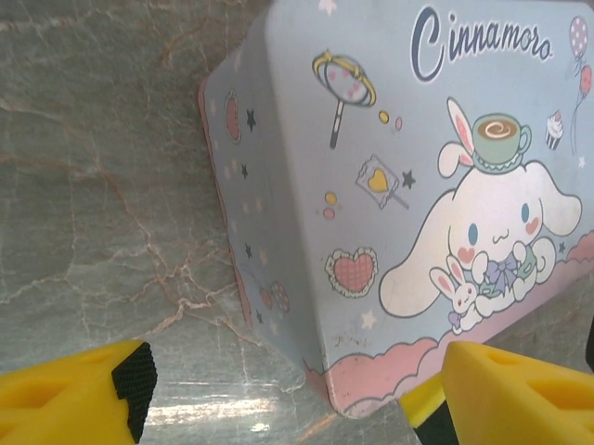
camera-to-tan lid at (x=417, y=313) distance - not found
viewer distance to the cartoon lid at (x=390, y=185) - 4.4 inches
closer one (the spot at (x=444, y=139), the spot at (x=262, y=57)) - the spot at (x=262, y=57)
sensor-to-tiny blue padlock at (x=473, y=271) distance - not in the image
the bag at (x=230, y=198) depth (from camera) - not in view
